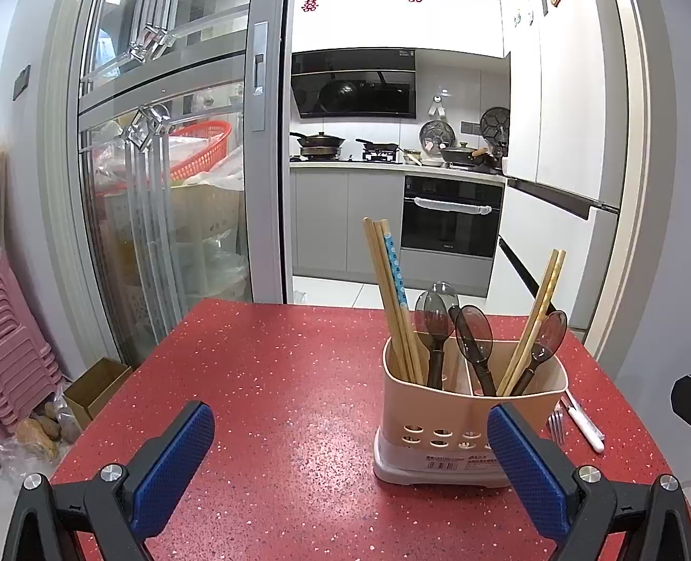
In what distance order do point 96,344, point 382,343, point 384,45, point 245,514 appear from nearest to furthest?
point 245,514 → point 382,343 → point 96,344 → point 384,45

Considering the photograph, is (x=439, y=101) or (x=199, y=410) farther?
(x=439, y=101)

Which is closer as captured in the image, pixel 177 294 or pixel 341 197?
pixel 177 294

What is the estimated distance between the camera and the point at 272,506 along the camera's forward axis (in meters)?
0.24

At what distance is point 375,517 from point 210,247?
0.71 meters

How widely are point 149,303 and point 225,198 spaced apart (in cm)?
35.2

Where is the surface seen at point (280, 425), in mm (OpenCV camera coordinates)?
(-75, 164, 341)

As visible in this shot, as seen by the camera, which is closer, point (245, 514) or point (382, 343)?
point (245, 514)

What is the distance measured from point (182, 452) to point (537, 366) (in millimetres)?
285

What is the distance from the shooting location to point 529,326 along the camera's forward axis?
0.27 meters

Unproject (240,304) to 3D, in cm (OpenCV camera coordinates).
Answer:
(-21.1, 4.7, 63.2)

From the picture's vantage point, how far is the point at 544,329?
0.856ft

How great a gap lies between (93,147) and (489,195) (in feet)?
6.25

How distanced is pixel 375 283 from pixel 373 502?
1.91m

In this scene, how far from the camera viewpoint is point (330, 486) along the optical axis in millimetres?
267

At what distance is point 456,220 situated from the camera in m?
1.86

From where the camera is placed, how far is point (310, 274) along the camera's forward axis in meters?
2.24

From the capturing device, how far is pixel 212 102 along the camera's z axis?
54.1 cm

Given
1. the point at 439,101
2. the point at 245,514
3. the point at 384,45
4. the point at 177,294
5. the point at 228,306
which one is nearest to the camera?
the point at 245,514

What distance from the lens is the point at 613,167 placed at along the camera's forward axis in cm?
45.4

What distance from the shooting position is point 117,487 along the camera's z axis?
0.05m

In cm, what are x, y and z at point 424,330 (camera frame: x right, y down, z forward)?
(6.9, 4.4, 28.0)

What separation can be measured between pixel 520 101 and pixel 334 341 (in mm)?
1189
